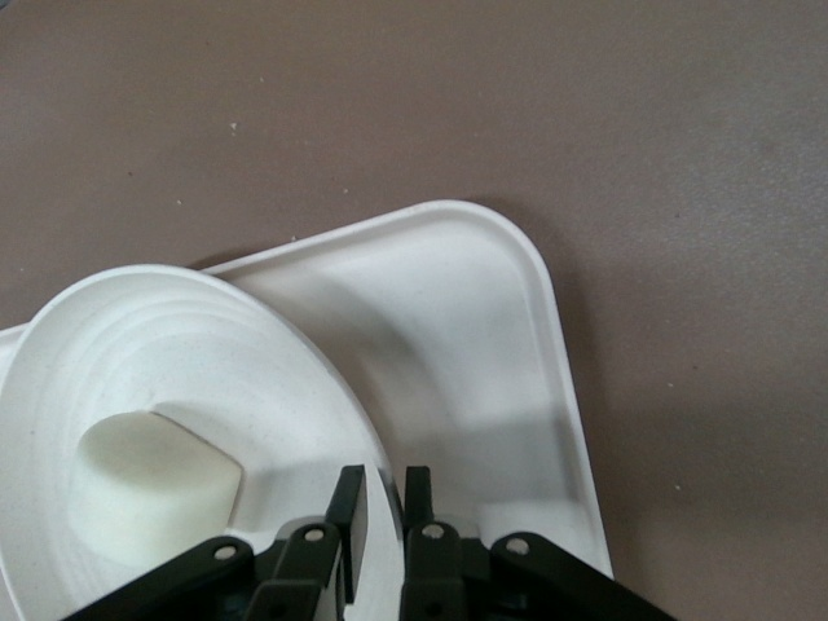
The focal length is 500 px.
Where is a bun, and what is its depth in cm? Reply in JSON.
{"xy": [155, 487], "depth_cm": 17.5}
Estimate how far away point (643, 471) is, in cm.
15.5
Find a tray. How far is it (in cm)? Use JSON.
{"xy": [516, 337], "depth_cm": 16.1}
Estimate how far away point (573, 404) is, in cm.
15.7
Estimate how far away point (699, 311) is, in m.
0.15
